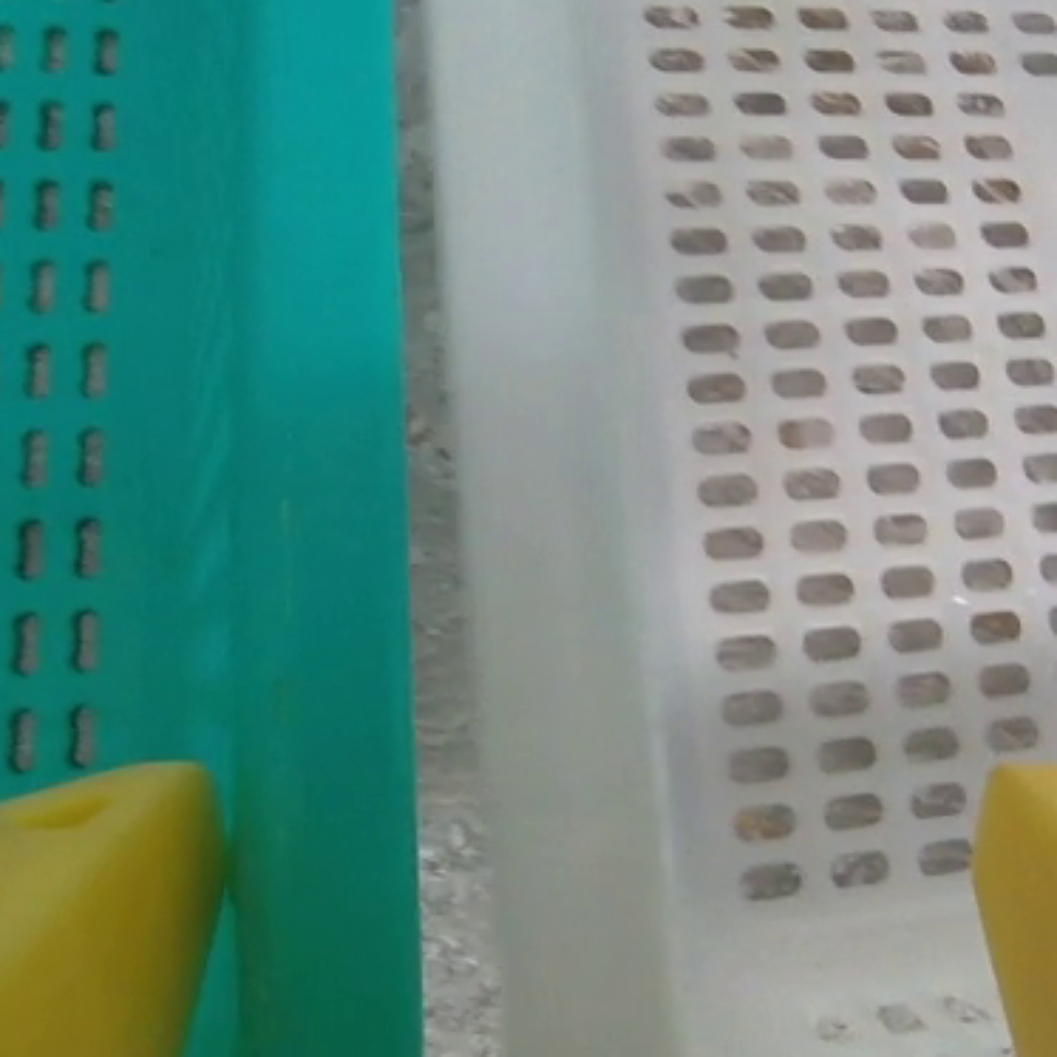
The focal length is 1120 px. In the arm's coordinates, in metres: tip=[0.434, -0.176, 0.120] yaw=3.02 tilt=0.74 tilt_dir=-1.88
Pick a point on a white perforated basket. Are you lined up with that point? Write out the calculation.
White perforated basket: at (956, 117)
Where the gripper would land, going straight down: (497, 780)
Error right in the image ≈ 0.089 m
Error up in the image ≈ 0.128 m
Image right, in the arm's axes = (cos(yaw), sin(yaw)) = (cos(3.02), sin(3.02)) = (-0.993, 0.121)
Image up, in the arm's axes = (-sin(yaw), cos(yaw)) = (-0.121, -0.993)
Move = error right × image right + error up × image up = 0.089 × (-0.993, 0.121) + 0.128 × (-0.121, -0.993) = (-0.104, -0.116) m
New position = tip + move = (0.434, -0.176) + (-0.104, -0.116) = (0.330, -0.292) m
Length of the move = √((-0.104)² + (-0.116)²) = 0.156 m
Lined up (within 0.02 m)? 0.156 ≥ 0.02, so no
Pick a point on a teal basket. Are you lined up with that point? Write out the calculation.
Teal basket: at (32, 216)
Where the gripper would land, going straight down: (497, 780)
Error right in the image ≈ -0.083 m
Error up in the image ≈ 0.091 m
Image right, in the arm's axes = (cos(yaw), sin(yaw)) = (cos(3.02), sin(3.02)) = (-0.993, 0.121)
Image up, in the arm's axes = (-sin(yaw), cos(yaw)) = (-0.121, -0.993)
Move = error right × image right + error up × image up = -0.083 × (-0.993, 0.121) + 0.091 × (-0.121, -0.993) = (0.071, -0.100) m
New position = tip + move = (0.434, -0.176) + (0.071, -0.100) = (0.505, -0.276) m
Length of the move = √(0.071² + (-0.100)²) = 0.123 m
Lined up (within 0.02 m)? 0.123 ≥ 0.02, so no
